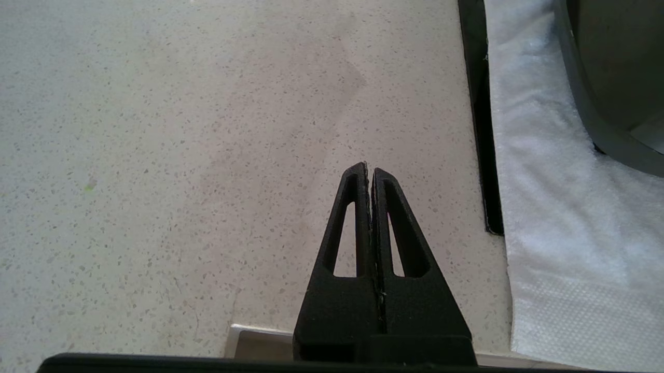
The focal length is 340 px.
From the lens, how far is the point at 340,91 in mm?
378

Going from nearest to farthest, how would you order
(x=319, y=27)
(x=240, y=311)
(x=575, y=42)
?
(x=240, y=311)
(x=575, y=42)
(x=319, y=27)

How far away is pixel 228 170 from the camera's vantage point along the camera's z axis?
0.321m

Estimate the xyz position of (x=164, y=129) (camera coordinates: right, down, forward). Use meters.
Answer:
(-0.171, -0.063, 0.341)

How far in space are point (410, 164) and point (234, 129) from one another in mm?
182

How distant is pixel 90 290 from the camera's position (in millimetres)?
267

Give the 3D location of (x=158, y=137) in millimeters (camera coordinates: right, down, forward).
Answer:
(-175, -54, 336)

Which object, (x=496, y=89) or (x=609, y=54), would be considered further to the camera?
(x=496, y=89)

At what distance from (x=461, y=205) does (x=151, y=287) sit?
0.278 metres

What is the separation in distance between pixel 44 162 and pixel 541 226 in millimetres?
467

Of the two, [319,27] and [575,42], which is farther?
[319,27]

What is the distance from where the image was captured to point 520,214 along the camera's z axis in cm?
30.3

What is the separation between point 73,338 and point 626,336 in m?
0.426

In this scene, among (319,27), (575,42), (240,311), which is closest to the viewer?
(240,311)

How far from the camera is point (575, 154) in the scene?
0.331 metres

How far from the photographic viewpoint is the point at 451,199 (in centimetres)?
31.7

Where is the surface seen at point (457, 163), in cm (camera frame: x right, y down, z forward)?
(12.5, -2.7, 33.7)

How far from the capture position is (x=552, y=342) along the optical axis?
0.855 feet

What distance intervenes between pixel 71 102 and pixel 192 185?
17.8 centimetres

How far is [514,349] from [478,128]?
8.44 inches

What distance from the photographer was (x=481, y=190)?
323mm

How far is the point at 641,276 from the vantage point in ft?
0.924
